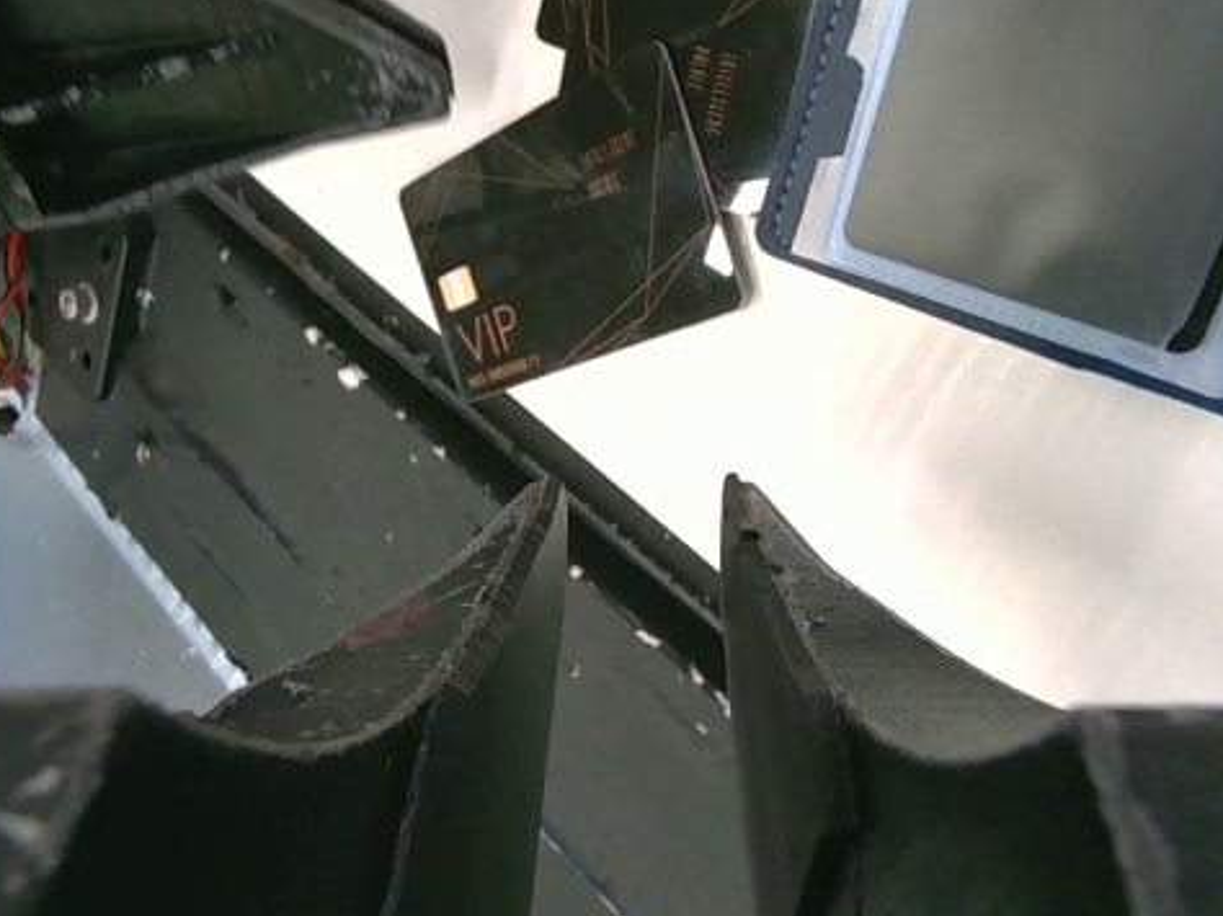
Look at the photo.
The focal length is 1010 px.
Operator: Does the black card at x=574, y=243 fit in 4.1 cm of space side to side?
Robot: No
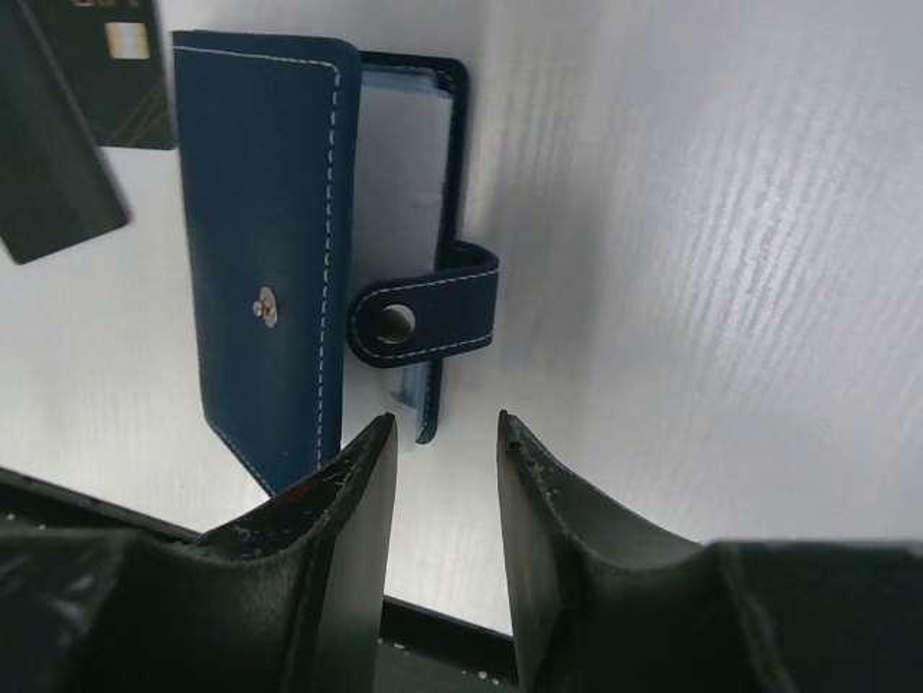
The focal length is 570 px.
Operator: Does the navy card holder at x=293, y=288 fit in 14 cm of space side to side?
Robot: Yes
